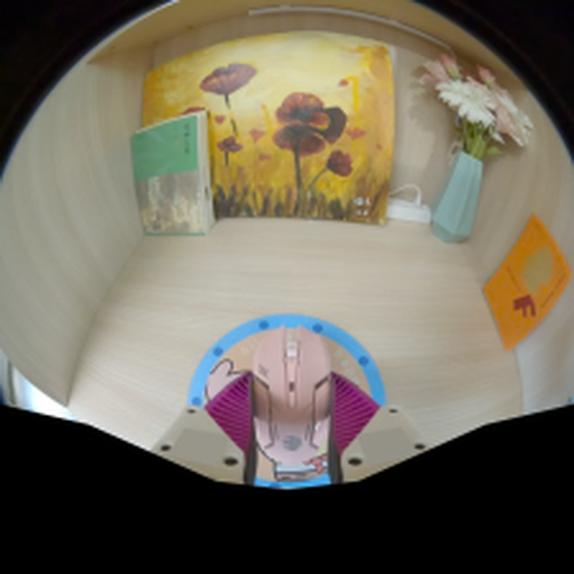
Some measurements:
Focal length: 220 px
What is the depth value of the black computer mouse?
Not in view

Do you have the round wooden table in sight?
Nope

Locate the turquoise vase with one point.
x=459, y=193

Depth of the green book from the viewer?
~33.7 centimeters

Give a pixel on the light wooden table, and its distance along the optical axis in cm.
x=142, y=303, 30.3 centimeters

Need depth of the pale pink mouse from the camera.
~12.3 centimeters

